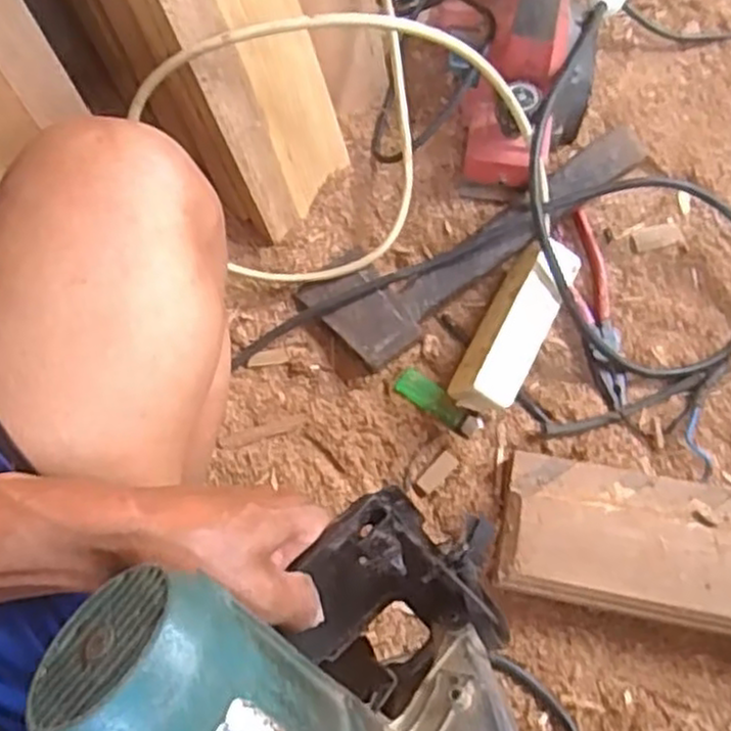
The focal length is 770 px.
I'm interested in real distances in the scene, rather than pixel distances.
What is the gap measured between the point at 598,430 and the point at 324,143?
362 millimetres

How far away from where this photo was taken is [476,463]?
2.238ft

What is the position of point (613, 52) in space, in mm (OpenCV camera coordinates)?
(266, -336, 829)

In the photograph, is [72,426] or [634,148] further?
[634,148]

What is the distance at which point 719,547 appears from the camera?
0.627m

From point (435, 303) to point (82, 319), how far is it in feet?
1.279

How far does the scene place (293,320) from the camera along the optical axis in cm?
70.7

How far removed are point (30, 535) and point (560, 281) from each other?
494 millimetres

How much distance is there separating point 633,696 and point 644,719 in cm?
1.8

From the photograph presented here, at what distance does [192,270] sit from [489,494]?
0.372 metres

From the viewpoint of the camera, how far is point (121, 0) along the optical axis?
60.1cm

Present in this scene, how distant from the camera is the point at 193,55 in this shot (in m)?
0.568

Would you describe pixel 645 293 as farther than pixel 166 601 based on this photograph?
Yes

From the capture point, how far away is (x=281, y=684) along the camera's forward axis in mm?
301

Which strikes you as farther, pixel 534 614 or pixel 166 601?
pixel 534 614

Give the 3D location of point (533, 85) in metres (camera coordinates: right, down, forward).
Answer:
(0.154, -0.257, 0.707)

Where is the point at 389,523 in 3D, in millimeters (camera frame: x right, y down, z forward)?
(12, 84, 406)

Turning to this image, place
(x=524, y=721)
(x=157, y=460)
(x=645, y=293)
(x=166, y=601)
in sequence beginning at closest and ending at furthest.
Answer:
(x=166, y=601)
(x=157, y=460)
(x=524, y=721)
(x=645, y=293)

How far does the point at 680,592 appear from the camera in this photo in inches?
24.06

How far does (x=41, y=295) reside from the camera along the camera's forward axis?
0.372 m

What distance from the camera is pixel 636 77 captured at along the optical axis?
0.825m

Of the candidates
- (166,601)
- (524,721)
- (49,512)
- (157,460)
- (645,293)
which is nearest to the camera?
(166,601)

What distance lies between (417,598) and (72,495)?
7.86 inches
